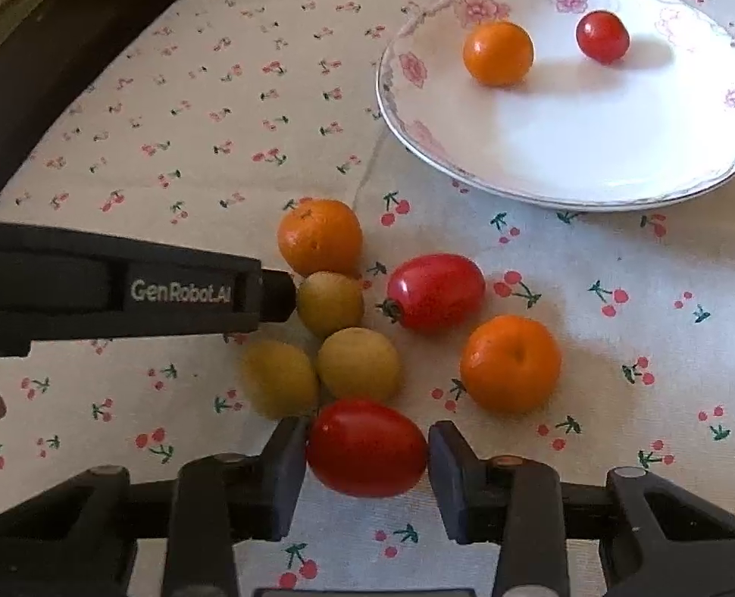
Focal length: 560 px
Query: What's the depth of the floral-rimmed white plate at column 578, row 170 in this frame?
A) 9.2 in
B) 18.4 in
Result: A)
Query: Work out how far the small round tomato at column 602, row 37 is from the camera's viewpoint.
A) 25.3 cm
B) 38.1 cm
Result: A)
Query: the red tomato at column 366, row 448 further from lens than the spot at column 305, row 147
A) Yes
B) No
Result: B)
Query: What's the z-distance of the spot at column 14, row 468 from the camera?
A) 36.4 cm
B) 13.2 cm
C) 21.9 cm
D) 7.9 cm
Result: C)
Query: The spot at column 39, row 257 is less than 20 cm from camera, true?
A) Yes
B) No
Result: A)
